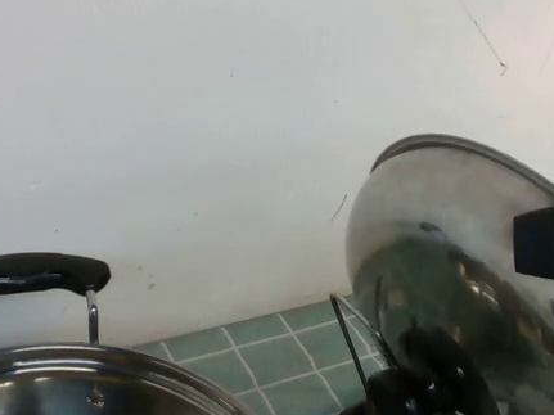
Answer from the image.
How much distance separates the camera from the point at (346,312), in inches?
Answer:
25.1 in
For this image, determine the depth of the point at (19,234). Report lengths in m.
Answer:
0.481 m
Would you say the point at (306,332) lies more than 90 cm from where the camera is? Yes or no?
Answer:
no
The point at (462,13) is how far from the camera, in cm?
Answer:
50.3 cm
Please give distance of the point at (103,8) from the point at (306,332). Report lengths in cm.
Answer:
31.1 cm
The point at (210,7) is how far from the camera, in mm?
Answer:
435 mm
